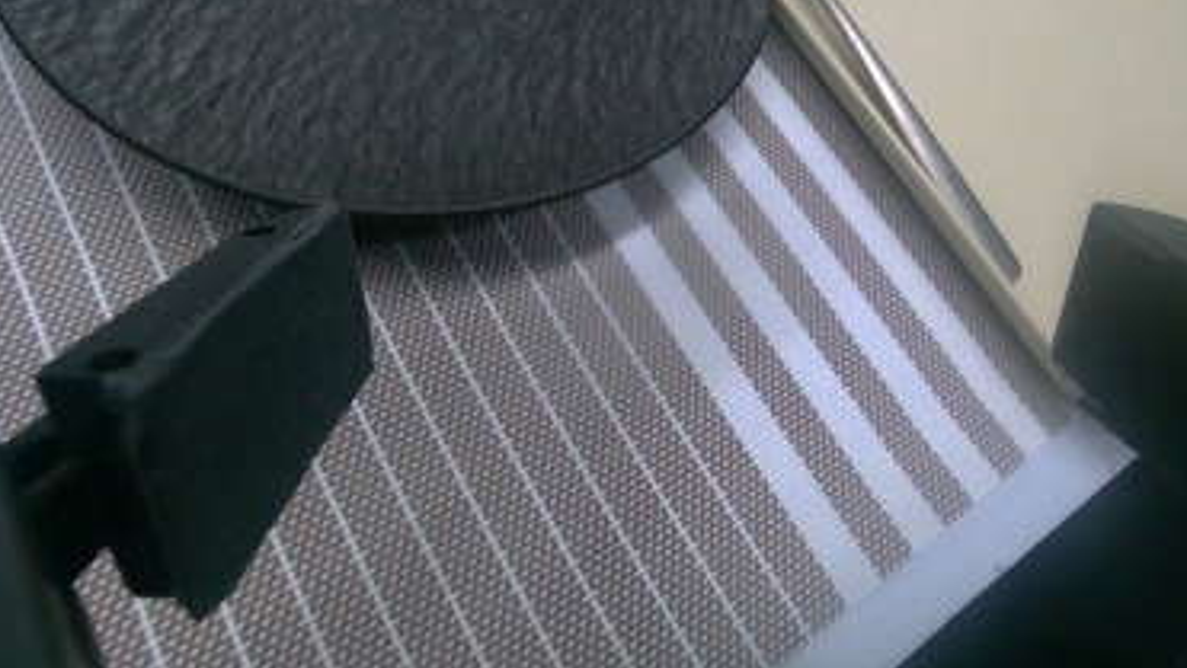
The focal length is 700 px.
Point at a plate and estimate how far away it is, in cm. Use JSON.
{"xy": [388, 36], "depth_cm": 18.6}
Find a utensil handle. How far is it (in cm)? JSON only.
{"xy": [903, 113], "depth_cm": 22.7}
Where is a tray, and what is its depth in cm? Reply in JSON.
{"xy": [1111, 52], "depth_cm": 25.9}
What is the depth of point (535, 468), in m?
0.16
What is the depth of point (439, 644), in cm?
14.4
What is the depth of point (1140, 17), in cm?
27.0
